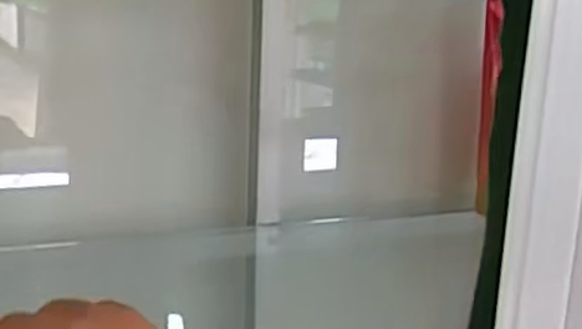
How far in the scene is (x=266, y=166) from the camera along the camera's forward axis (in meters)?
0.65

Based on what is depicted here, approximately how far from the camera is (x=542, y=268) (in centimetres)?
37.4

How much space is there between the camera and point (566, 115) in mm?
363

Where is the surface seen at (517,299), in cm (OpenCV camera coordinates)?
(10.6, 6.3, 37.0)

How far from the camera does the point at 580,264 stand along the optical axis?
0.38 m

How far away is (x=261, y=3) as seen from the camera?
2.060 ft

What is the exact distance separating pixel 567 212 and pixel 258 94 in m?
0.32

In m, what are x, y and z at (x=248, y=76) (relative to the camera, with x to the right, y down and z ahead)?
(-0.031, -0.067, 0.657)

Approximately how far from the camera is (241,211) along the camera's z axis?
0.68 meters

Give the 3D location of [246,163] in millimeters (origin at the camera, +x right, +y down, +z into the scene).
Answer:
(-34, 0, 669)

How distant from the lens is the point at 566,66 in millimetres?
356

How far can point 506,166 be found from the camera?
1.171ft

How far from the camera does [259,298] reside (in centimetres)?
67.1
